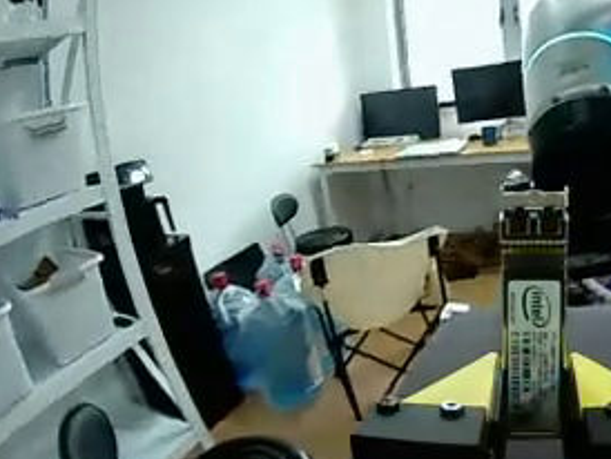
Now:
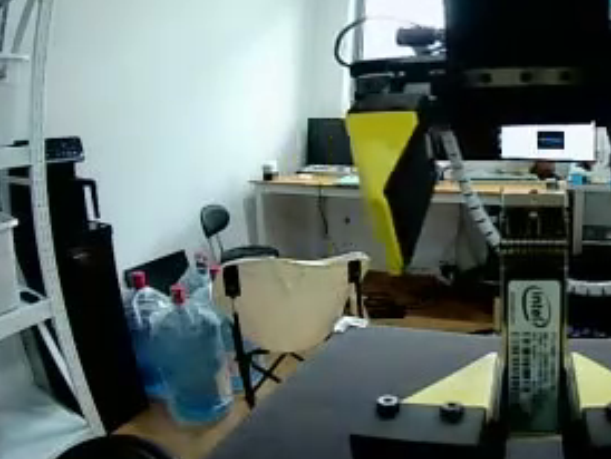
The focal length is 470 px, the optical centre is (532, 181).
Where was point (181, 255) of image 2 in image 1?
[256, 247]
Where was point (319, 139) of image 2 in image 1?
[374, 112]
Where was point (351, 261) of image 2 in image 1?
[429, 237]
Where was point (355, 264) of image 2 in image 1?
[434, 238]
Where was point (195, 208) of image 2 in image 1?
[264, 201]
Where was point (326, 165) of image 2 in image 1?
[385, 138]
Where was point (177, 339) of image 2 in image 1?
[266, 331]
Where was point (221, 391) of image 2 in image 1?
[313, 372]
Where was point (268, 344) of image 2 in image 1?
[357, 323]
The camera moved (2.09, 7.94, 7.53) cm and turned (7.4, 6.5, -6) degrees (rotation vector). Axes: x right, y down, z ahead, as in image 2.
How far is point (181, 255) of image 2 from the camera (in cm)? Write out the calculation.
Same point in image 1: (256, 247)
Lens distortion: too large to triangulate
Estimated depth ≈ 183.7 cm
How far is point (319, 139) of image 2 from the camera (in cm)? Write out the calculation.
Same point in image 1: (374, 112)
Lens distortion: too large to triangulate
Estimated depth ≈ 303.1 cm
